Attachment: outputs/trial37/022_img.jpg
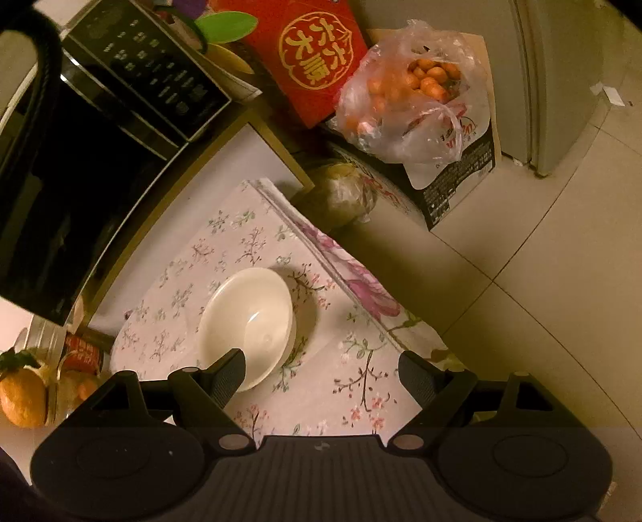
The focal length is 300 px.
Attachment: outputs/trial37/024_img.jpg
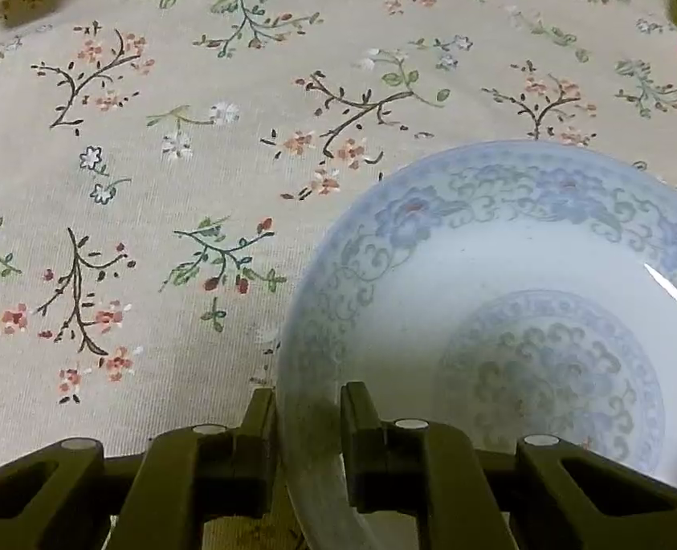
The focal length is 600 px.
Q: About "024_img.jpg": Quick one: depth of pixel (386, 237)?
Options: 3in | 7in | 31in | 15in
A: 7in
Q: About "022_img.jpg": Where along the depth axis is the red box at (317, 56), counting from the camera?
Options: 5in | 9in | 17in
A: 17in
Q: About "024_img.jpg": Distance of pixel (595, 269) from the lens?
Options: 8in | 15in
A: 8in
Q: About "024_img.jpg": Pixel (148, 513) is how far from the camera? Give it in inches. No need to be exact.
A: 3in.
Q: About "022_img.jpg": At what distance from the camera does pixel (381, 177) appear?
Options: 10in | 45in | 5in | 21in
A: 21in
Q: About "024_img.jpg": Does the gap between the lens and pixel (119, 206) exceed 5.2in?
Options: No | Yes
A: Yes
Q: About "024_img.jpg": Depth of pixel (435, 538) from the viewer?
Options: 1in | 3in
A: 3in
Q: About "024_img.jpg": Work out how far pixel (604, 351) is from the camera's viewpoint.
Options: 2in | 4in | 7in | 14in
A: 7in
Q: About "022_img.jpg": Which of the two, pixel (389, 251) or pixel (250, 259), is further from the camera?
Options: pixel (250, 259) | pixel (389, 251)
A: pixel (389, 251)
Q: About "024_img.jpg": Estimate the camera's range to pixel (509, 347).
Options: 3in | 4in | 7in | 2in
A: 7in
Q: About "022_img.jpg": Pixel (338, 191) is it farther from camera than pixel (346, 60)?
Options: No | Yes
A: Yes
